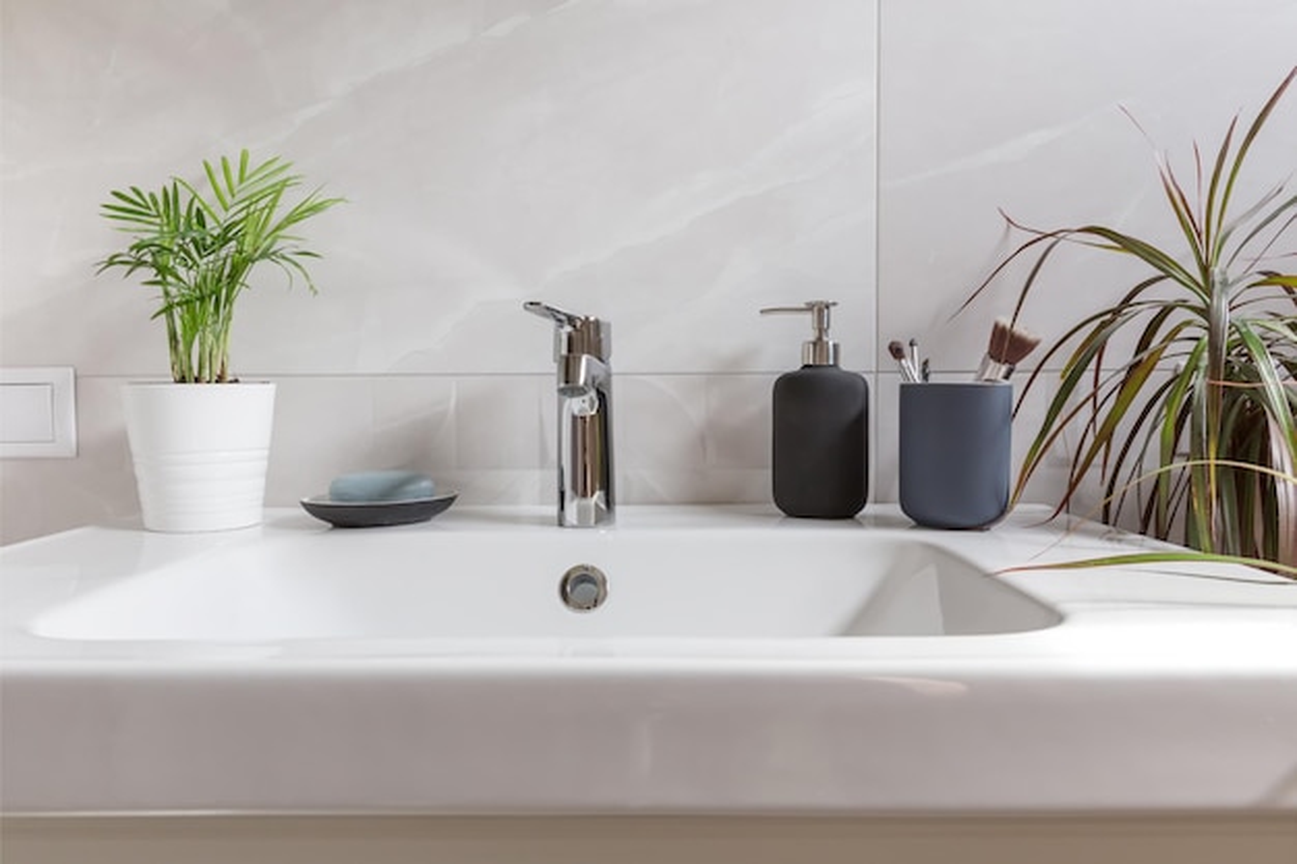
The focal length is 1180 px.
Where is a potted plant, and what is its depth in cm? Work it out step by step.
Pixel: (197, 320)
Edges: (189, 527), (222, 158)
Size in pixels = sqrt((222 - 189)^2 + (527 - 158)^2) = 370 px
Real size: about 27.9 cm
Depth = focal length * real size / size in pixels = 1180 * 27.9 / 370 = 89.0 cm
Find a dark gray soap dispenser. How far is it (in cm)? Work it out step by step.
Pixel: (819, 427)
Edges: (815, 301), (823, 516)
Size in pixels = sqrt((823 - 815)^2 + (516 - 301)^2) = 215 px
Real size: about 17.0 cm
Depth = focal length * real size / size in pixels = 1180 * 17.0 / 215 = 93.3 cm
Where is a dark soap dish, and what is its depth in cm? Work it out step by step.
Pixel: (376, 510)
Edges: (303, 508), (454, 502)
Size in pixels = sqrt((454 - 303)^2 + (508 - 502)^2) = 151 px
Real size: about 11.5 cm
Depth = focal length * real size / size in pixels = 1180 * 11.5 / 151 = 89.9 cm
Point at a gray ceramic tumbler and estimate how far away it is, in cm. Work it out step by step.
Pixel: (956, 452)
Edges: (952, 527), (960, 384)
Size in pixels = sqrt((960 - 952)^2 + (527 - 384)^2) = 143 px
Real size: about 10.6 cm
Depth = focal length * real size / size in pixels = 1180 * 10.6 / 143 = 87.5 cm
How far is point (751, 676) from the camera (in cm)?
54.6
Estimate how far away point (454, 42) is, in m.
0.998
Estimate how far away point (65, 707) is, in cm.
54.5
